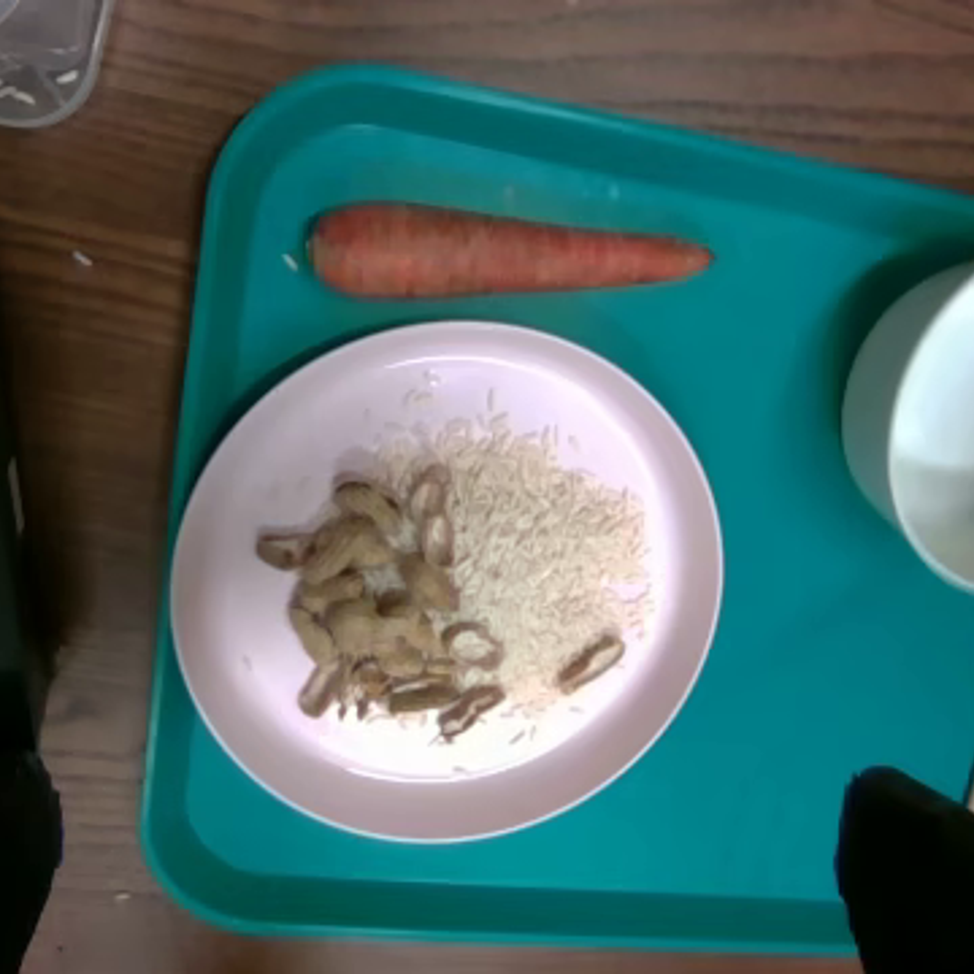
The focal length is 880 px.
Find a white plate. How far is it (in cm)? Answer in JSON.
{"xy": [390, 785], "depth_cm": 32.4}
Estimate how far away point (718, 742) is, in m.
0.35
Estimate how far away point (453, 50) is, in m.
0.27
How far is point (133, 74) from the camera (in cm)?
25.9
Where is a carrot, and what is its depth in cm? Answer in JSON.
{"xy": [390, 247], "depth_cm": 25.6}
